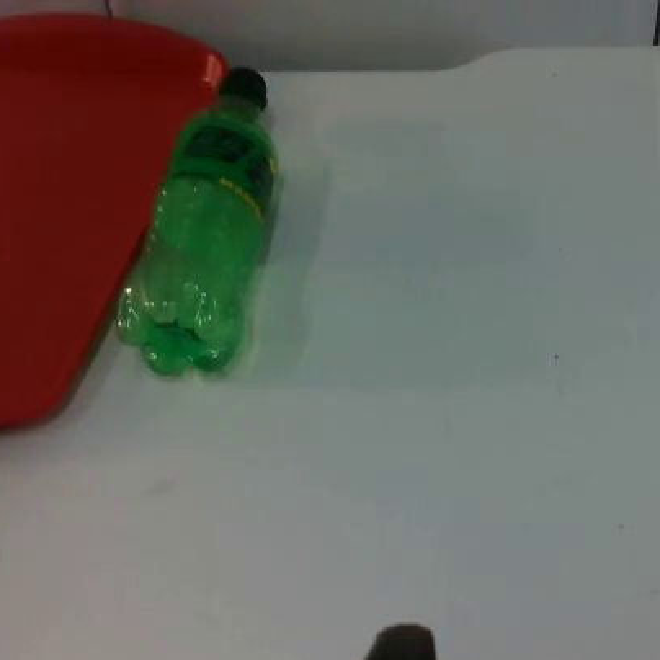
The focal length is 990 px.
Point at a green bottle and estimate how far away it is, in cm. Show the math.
Position in the image: (188, 289)
Edge pixels: (154, 209), (267, 236)
Span in the image = √((267 − 154)² + (236 − 209)²) = 116 px
Actual span ≈ 6.2 cm
Depth = focal length × actual span ÷ span in the image = 990 × 6.2 ÷ 116 = 52.9 cm
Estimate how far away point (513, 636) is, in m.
0.428
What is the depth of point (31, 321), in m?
0.564
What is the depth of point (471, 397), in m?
0.518
